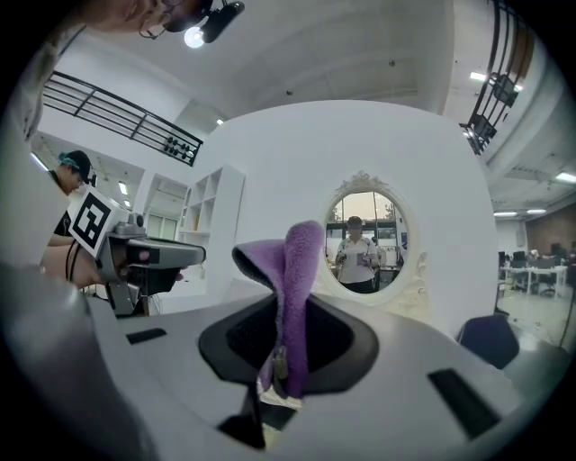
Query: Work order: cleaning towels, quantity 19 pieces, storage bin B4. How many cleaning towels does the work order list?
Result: The work order lists 19 pieces.
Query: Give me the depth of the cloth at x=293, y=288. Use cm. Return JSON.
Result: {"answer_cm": 9.6}
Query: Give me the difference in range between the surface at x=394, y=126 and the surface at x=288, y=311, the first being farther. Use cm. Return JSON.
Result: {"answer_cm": 52.9}
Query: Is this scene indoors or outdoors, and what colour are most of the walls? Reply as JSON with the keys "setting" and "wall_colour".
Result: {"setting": "indoors", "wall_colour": "white"}
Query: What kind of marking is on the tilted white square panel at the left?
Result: A black-and-white square fiducial marker
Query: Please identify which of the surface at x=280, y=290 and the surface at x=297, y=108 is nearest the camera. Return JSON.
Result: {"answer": "surface at x=280, y=290"}
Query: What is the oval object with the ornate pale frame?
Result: It is a mirror, and a person can be seen reflected in it.
